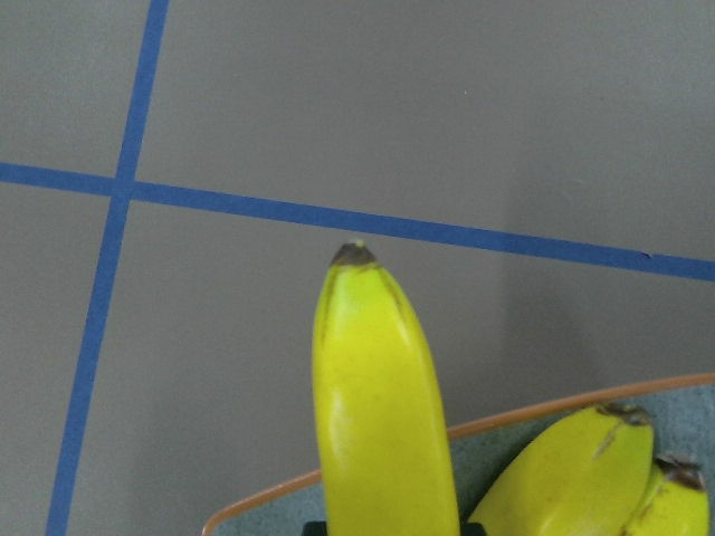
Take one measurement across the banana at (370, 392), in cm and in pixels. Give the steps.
Real span ~ 3.4 cm
Opposite edges: (314, 399), (437, 384)
Span in the image = sqrt((437 - 314)**2 + (399 - 384)**2) = 124 px
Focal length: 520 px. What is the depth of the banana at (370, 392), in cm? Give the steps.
Depth = focal length * real span / span in the image = 520 * 3.4 / 124 = 14.3 cm
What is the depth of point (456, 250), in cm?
26.2
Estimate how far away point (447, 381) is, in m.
0.26
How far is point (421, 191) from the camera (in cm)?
26.5
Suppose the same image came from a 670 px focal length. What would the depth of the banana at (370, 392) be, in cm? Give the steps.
Depth = focal length * real span / span in the image = 670 * 3.4 / 124 = 18.4 cm
